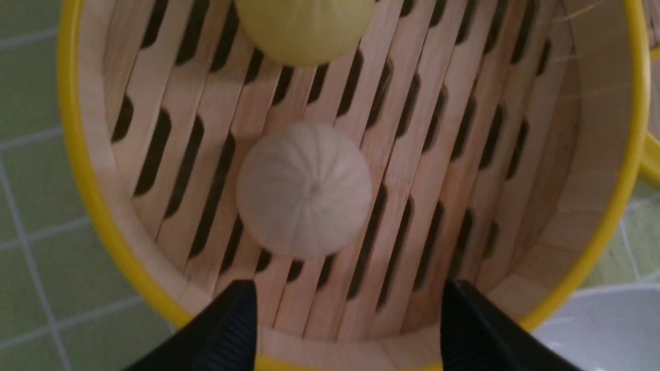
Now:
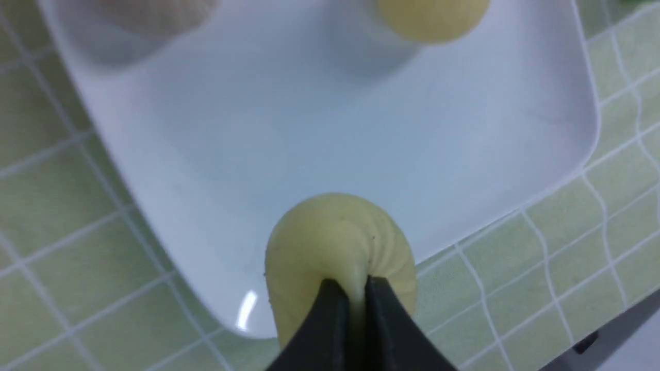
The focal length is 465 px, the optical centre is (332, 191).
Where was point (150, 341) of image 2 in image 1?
out of view
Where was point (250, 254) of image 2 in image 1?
out of view
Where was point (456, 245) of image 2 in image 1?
out of view
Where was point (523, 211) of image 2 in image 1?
out of view
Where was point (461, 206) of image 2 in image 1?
out of view
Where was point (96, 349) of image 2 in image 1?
out of view
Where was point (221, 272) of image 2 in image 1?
out of view
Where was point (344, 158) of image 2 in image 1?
out of view
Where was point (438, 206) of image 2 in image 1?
out of view
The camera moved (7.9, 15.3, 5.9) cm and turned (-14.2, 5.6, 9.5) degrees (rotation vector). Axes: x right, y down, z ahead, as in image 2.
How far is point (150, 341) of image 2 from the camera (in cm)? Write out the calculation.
Match in image 1: out of view, so can't triangulate
Estimated depth ≈ 23.7 cm
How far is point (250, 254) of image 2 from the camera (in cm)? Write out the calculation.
Match in image 1: out of view, so can't triangulate
Estimated depth ≈ 23.8 cm
